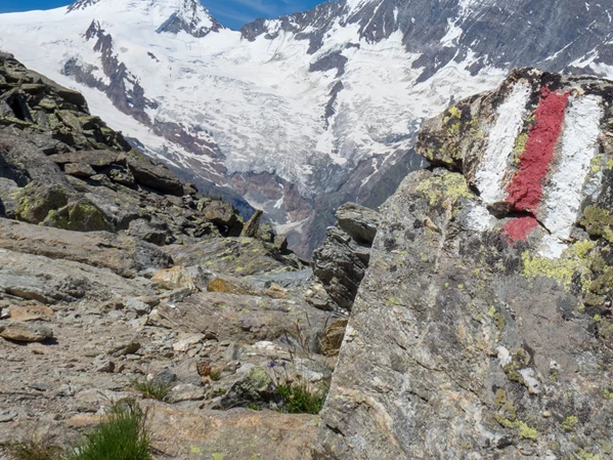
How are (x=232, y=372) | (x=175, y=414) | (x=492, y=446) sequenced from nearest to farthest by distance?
1. (x=492, y=446)
2. (x=175, y=414)
3. (x=232, y=372)

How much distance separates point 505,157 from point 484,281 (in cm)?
93

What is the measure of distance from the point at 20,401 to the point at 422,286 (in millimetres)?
4920

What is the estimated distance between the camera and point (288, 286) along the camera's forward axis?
15535mm

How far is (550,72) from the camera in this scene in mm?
4956

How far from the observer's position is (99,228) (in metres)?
22.9

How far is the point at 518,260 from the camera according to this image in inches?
190

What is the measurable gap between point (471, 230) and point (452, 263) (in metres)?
0.29

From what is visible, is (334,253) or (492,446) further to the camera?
(334,253)

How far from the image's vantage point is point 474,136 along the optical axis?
17.8ft

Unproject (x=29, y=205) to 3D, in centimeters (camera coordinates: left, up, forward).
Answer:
(809, 73, 2149)

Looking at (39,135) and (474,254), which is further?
(39,135)

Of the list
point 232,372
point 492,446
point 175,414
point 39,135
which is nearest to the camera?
point 492,446

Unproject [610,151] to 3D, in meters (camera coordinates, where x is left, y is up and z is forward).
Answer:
(-2.03, 0.53, 4.59)

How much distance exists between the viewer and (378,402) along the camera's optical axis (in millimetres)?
5347

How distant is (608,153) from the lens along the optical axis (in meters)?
4.60

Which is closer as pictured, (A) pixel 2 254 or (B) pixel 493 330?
(B) pixel 493 330

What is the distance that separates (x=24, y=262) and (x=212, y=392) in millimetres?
6951

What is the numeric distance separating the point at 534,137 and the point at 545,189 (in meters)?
0.41

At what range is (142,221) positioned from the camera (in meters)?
26.8

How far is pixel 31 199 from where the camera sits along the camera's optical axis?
21679 millimetres

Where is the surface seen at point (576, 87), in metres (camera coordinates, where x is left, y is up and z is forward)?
(-1.94, 1.02, 4.94)

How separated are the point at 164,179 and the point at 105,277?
75.5ft
